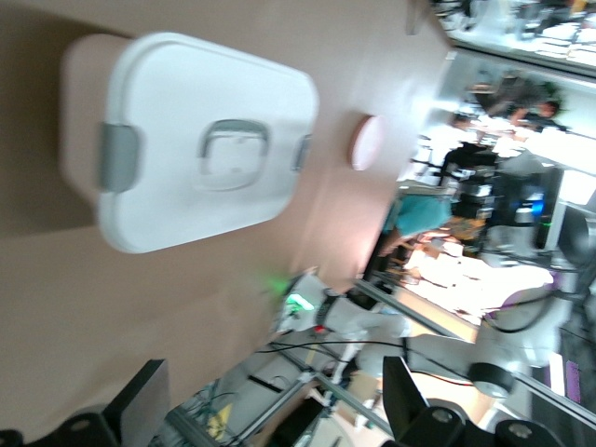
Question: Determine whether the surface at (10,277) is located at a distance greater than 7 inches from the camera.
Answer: yep

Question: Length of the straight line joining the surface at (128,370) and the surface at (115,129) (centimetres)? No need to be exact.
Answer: 57

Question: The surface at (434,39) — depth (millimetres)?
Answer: 1265

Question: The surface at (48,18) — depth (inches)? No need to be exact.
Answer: 15

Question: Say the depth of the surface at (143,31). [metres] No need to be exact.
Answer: 0.45

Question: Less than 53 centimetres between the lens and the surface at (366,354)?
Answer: nope

